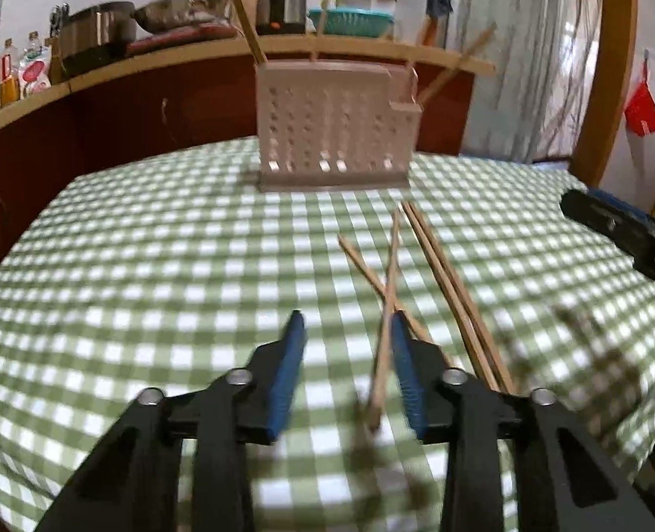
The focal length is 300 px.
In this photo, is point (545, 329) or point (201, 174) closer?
point (545, 329)

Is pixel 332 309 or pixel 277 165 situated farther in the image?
pixel 277 165

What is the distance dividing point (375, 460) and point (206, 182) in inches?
14.04

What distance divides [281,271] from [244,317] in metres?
0.053

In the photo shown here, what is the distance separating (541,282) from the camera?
0.775 feet

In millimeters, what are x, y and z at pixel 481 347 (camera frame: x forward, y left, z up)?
(179, -101, -56)

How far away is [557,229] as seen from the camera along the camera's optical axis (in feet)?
1.019

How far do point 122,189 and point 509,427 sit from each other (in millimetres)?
475

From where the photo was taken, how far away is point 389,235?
0.285 m

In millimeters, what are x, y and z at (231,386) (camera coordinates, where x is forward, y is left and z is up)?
(77, 27, -33)

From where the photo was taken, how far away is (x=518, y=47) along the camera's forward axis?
1107mm

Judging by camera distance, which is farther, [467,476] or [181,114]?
[181,114]

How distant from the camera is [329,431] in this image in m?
0.148

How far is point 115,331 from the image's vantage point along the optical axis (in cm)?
18.3

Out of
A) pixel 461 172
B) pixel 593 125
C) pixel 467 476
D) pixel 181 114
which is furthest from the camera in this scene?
pixel 593 125

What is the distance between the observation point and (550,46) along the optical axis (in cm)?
97.2

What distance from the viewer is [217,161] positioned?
0.413 meters

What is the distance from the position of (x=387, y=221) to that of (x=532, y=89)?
5.529ft

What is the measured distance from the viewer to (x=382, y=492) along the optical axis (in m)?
0.120

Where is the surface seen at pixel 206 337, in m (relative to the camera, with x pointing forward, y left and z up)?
(0.190, 0.082, -0.049)

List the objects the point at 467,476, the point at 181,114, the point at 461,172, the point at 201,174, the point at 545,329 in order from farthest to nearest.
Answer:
1. the point at 181,114
2. the point at 461,172
3. the point at 201,174
4. the point at 545,329
5. the point at 467,476

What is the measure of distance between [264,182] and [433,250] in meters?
0.201

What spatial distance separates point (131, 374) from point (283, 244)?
169 millimetres
